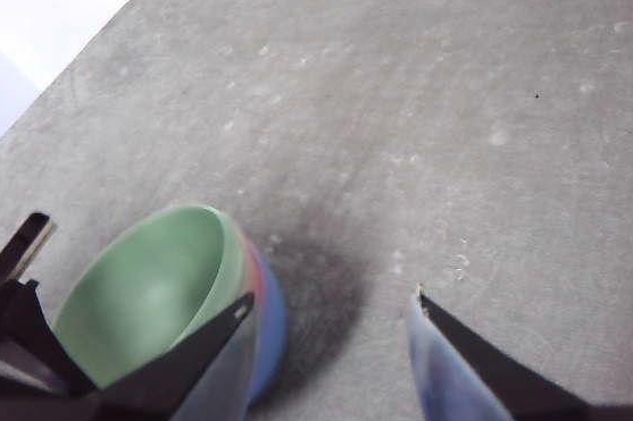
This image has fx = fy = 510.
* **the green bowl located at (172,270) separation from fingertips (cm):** 29.2
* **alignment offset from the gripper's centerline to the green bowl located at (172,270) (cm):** 12.4 to the left / 11.8 down
